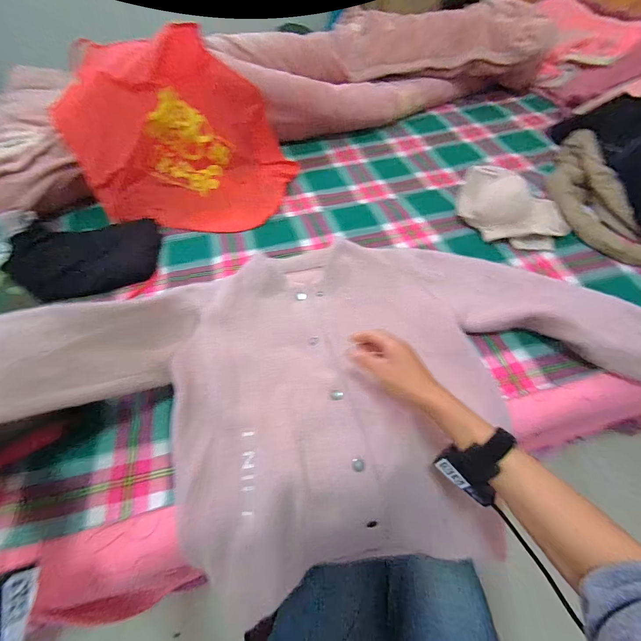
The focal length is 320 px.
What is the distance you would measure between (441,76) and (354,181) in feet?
1.707

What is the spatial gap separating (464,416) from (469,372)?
0.171 m

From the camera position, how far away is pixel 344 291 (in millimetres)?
590

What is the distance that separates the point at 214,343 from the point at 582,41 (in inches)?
54.40

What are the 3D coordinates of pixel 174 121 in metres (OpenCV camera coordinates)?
(-0.337, -0.461, 0.730)

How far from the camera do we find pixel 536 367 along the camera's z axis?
20.46 inches

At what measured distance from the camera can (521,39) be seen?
3.094ft

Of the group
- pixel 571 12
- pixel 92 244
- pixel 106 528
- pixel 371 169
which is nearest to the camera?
pixel 106 528

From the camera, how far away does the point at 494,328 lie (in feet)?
1.728

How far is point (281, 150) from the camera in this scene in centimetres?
93.0

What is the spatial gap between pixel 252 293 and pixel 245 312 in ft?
0.143

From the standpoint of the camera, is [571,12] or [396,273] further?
[571,12]

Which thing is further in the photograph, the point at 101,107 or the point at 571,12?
the point at 571,12

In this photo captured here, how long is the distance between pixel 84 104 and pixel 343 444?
0.870 m

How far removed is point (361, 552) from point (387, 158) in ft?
2.998

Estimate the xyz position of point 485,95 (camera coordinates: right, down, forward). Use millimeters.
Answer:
(561, -766, 1073)

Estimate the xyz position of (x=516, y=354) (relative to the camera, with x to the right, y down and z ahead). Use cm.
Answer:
(33.0, 5.8, 53.1)

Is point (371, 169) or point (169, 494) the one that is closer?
point (169, 494)

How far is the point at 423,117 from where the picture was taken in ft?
3.322

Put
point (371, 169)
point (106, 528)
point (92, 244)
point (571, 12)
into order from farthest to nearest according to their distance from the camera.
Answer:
1. point (571, 12)
2. point (371, 169)
3. point (92, 244)
4. point (106, 528)

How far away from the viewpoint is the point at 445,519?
453 millimetres

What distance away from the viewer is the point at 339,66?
3.212ft

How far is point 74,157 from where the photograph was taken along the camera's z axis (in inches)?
27.90
